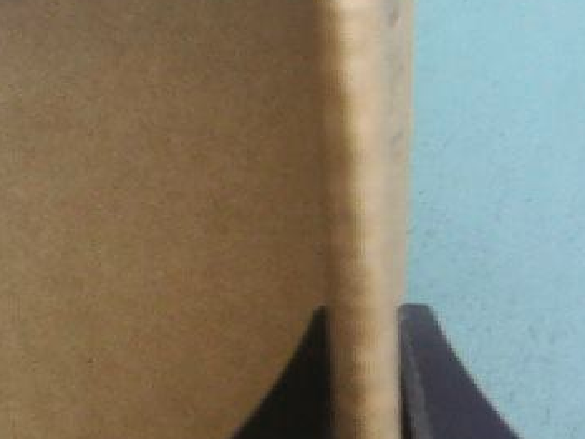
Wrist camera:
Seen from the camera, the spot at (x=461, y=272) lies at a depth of 42.0 centimetres.
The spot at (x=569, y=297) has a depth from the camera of 41.3 centimetres.
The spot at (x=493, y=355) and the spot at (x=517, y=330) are 1.8 centimetres apart.
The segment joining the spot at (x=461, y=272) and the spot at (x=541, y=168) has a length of 7.2 centimetres.
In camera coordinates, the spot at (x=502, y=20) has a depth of 45.0 centimetres.
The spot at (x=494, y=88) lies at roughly 44.2 centimetres from the camera.
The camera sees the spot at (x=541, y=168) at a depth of 42.9 centimetres.
